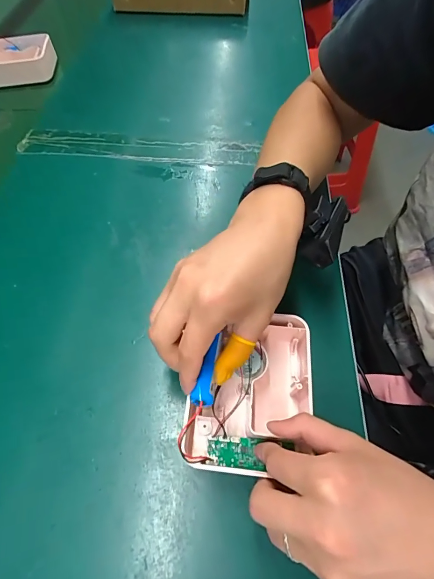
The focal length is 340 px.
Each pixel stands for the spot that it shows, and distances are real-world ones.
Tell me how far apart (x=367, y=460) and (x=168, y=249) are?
27.9cm

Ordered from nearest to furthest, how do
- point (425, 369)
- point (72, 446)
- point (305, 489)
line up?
point (305, 489) < point (72, 446) < point (425, 369)

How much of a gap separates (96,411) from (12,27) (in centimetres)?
128.5

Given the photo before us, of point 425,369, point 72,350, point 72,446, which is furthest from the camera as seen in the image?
point 425,369

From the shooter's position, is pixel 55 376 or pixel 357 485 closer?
pixel 357 485

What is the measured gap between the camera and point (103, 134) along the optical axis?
49.8 centimetres

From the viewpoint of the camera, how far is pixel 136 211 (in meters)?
0.43

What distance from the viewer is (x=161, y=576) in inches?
10.19

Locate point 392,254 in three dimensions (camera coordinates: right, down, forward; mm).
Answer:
(189, -39, 371)

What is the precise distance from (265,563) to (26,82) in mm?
748

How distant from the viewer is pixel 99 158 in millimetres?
468

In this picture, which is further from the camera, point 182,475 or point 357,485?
point 182,475

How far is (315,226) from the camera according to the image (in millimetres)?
289

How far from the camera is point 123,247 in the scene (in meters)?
0.40

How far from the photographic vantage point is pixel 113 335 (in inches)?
13.56

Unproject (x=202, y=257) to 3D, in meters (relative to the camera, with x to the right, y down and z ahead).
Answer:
(-0.011, -0.025, 0.250)

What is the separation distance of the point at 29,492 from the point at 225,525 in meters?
0.16

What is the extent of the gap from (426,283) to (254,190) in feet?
0.58

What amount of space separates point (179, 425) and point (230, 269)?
158mm

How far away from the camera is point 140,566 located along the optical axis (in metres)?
0.26

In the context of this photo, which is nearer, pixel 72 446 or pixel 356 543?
pixel 356 543

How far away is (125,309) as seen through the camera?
14.09 inches

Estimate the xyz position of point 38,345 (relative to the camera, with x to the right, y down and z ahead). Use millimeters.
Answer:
(-173, 52, 330)
